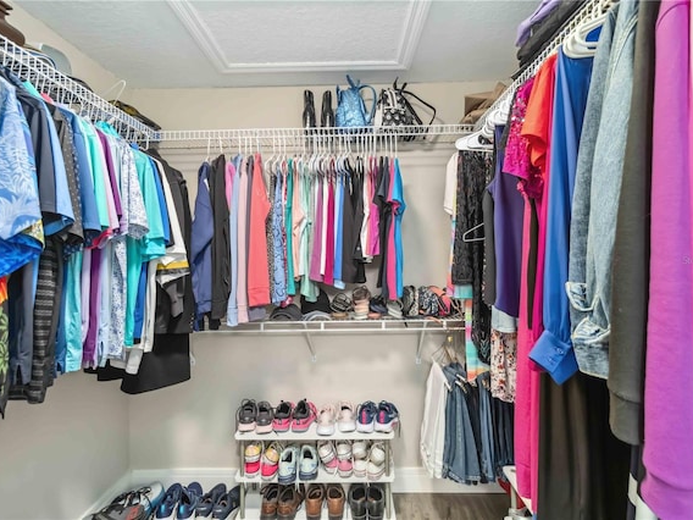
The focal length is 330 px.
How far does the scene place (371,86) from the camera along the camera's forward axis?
2052mm

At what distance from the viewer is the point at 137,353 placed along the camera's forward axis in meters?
1.36

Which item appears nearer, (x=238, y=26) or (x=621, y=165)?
(x=621, y=165)

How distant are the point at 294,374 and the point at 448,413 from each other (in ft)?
2.99

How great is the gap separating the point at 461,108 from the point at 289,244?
1.38 m

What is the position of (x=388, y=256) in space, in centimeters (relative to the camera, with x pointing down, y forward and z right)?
(-2, 171, 21)

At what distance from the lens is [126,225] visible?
1120 mm

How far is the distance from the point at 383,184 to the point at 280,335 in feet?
3.60

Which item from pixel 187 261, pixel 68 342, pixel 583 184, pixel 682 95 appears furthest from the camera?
pixel 187 261

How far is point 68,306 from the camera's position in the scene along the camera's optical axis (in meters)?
0.99

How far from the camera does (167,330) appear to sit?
1437 mm

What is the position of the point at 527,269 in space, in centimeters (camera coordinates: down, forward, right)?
(2, 83, 44)

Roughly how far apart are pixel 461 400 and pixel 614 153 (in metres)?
1.46

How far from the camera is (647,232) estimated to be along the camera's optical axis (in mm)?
510

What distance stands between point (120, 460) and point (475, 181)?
2.52 metres

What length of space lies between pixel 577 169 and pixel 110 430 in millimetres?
2466

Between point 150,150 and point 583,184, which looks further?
point 150,150

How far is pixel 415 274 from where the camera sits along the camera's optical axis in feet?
6.77

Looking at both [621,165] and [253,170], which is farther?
[253,170]

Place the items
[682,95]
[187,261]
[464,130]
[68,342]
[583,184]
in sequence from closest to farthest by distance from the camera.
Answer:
[682,95] → [583,184] → [68,342] → [187,261] → [464,130]

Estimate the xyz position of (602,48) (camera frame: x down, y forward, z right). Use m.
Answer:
(-0.41, 0.67, 0.50)

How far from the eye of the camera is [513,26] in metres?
1.60

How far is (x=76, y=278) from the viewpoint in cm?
101
